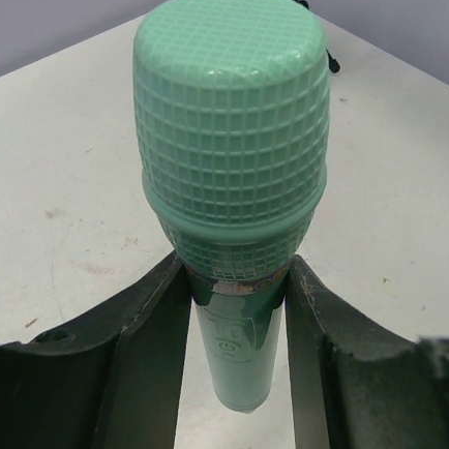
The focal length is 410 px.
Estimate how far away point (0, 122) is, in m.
0.536
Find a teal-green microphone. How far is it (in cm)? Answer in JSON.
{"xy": [231, 80], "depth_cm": 6.6}
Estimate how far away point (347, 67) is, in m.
0.698
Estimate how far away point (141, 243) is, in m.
0.456
